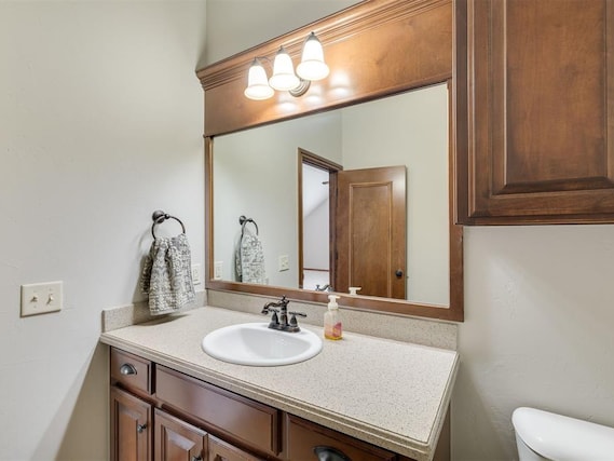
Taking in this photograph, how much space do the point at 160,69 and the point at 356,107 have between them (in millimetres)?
1032

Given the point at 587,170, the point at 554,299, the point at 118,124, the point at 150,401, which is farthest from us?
the point at 118,124

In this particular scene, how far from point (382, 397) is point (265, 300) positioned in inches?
35.5

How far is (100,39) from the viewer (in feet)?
4.57

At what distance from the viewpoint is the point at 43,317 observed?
1233mm

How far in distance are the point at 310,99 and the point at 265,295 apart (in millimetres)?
969

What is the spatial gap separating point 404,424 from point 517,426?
0.46 meters

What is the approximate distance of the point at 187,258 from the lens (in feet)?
5.21

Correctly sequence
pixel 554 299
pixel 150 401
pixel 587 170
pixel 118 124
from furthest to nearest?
pixel 118 124 > pixel 150 401 > pixel 554 299 > pixel 587 170

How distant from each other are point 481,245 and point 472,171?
0.38 metres

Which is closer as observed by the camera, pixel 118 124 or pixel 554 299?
pixel 554 299

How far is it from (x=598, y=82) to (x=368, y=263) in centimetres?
91

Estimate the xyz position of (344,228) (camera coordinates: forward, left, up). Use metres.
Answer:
(1.42, -0.17, 0.01)

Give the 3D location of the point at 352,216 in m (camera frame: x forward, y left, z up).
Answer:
(1.40, -0.21, 0.06)

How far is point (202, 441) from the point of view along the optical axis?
40.8 inches

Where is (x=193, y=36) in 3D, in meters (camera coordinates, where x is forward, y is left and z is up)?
(1.77, 0.62, 1.07)

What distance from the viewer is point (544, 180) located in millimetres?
719

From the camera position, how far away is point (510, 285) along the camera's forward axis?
1.02m

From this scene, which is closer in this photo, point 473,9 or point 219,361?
point 473,9

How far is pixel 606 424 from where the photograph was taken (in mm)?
883

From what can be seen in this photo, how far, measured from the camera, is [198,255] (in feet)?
5.93

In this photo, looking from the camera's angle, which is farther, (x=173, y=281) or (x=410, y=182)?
(x=173, y=281)

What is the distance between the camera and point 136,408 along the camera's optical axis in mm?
1273
